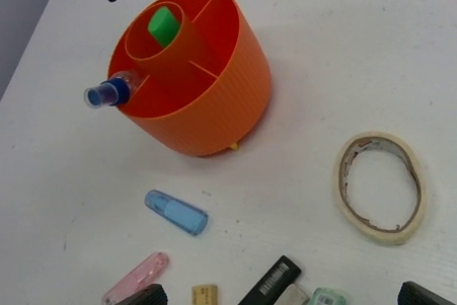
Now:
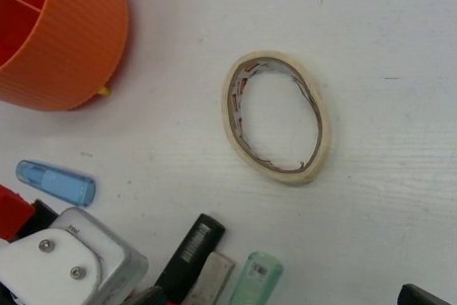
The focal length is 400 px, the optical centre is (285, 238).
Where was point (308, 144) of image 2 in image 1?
[405, 212]
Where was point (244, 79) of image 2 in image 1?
[356, 152]
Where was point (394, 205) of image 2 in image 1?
out of view
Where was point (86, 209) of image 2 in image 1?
[195, 237]
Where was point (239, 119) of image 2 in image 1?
[346, 183]
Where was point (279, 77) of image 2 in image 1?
[386, 155]
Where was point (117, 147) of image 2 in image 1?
[234, 191]
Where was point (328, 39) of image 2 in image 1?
[433, 131]
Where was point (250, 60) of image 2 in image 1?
[365, 137]
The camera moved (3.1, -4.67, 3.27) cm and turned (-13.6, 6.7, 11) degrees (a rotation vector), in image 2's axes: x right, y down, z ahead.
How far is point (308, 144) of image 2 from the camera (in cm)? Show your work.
Match in image 1: (405, 212)
Lens distortion: small
With the camera's turn undone = (405, 212) rotated by (13.6, -6.7, -11) degrees = (344, 97)
Shift in y = 97 - 144 = -47 px
Pixels from centre = 97 - 238 = -141 px
Depth = (focal length * move down - pixels from centre * move ahead) / shift = (400 * (-4.67) - (-141) * 3.27) / (-47) = (-1868 - (-461.07)) / (-47) = -1406.93 / (-47) = 29.9 cm
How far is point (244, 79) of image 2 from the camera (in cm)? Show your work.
Match in image 1: (356, 152)
Lens distortion: small
With the camera's turn undone = (356, 152) rotated by (13.6, -6.7, -11) degrees = (284, 39)
Shift in x = 284 - 244 = 40 px
Pixels from centre = 284 - 285 = -1 px
Depth = (focal length * move right - pixels from centre * move ahead) / shift = (400 * 3.1 - (-1) * 3.27) / 40 = (1240 - (-3.27)) / 40 = 1243.27 / 40 = 31.1 cm
